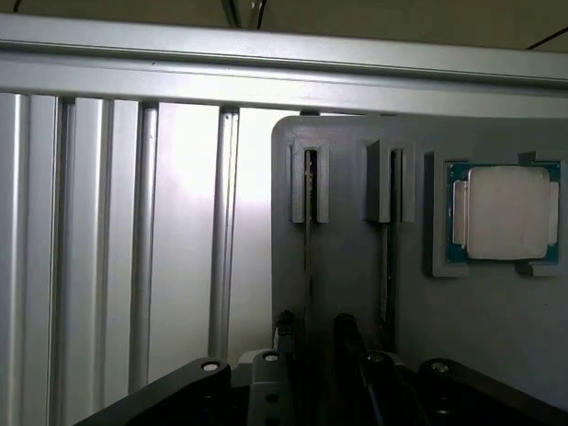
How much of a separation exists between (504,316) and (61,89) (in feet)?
0.80

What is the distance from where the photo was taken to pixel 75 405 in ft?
0.59

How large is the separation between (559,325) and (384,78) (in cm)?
15.0

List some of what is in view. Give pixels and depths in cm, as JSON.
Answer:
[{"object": "processor chip", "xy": [505, 212], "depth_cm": 16.0}]

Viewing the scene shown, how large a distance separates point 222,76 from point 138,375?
0.16 m

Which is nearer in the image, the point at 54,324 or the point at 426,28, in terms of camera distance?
the point at 54,324

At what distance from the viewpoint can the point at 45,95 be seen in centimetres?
17.7

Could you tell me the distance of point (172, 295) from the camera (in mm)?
179

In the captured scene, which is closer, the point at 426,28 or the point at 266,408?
the point at 266,408

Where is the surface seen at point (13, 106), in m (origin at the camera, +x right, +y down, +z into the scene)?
(-0.131, -0.052, 0.174)

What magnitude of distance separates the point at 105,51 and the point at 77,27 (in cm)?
1.7

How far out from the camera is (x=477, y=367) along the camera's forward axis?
0.18 m

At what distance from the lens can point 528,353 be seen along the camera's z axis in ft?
0.58

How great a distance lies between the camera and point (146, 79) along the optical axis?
17.7cm

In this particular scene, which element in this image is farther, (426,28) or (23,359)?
(426,28)

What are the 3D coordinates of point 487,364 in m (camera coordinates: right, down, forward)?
(0.101, 0.075, 0.176)

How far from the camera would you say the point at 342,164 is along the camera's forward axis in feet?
0.56

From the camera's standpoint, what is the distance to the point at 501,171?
160 millimetres
